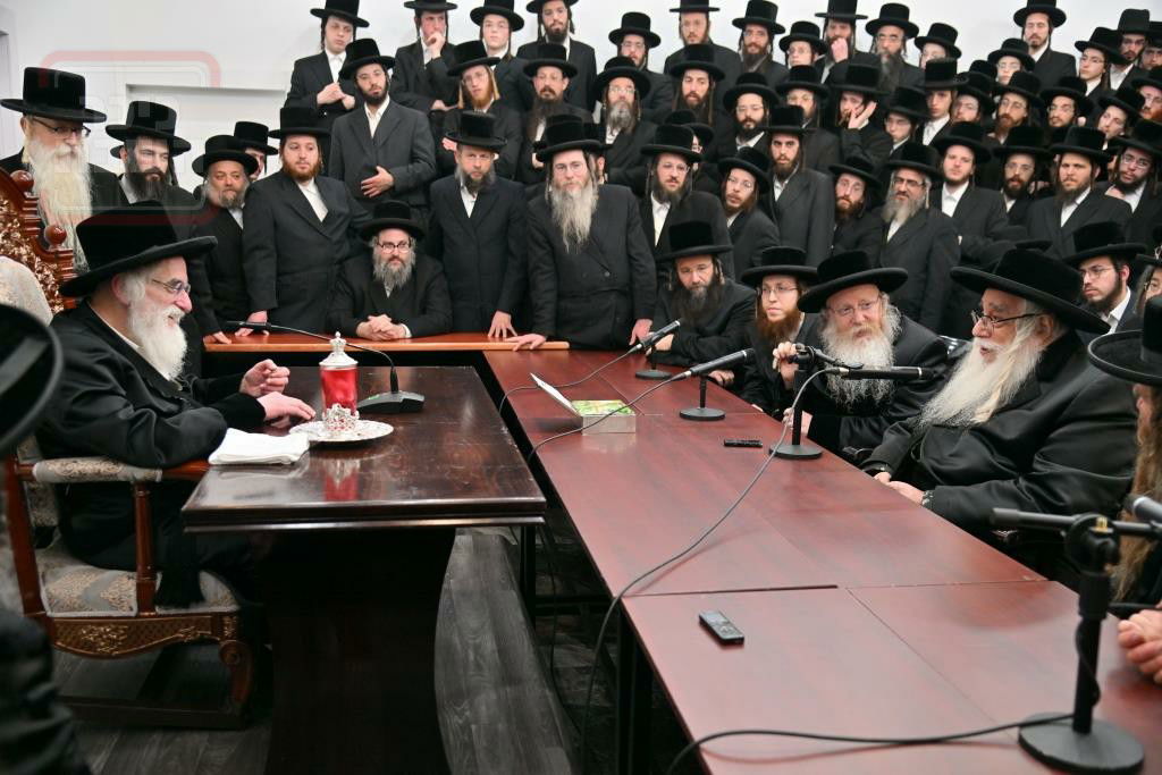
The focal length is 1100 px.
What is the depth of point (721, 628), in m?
1.681
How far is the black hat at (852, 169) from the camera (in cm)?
590.0
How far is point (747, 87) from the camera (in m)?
5.830
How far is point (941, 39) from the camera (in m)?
6.583
